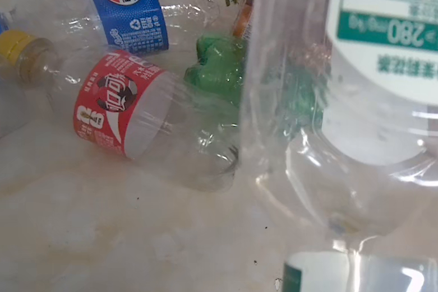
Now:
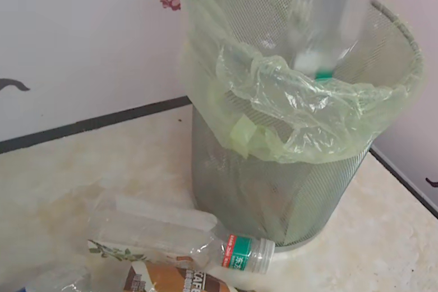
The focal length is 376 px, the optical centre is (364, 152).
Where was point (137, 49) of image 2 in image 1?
out of view
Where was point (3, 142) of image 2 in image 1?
out of view
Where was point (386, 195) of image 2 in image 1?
out of view
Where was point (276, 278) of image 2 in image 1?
hidden
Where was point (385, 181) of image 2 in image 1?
out of view
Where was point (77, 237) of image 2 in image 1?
out of view
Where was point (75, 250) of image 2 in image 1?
out of view
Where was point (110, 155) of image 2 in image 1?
out of view
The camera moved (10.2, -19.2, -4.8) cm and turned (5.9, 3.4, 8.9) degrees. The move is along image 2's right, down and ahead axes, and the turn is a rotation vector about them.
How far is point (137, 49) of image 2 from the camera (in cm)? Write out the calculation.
In image 1: out of view, so can't triangulate
Depth ≈ 59.1 cm
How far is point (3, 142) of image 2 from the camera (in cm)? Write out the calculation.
In image 1: out of view, so can't triangulate
Depth ≈ 50.7 cm
